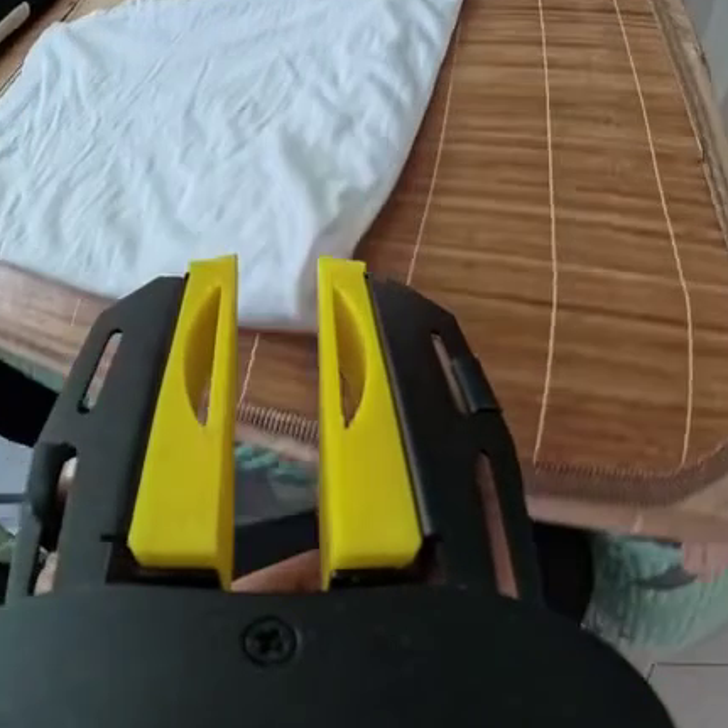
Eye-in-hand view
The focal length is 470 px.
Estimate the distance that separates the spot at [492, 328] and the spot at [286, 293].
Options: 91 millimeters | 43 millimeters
91 millimeters
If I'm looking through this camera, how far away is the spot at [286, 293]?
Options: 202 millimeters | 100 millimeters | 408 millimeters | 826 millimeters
202 millimeters
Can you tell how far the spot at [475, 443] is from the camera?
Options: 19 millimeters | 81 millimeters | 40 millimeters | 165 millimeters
81 millimeters
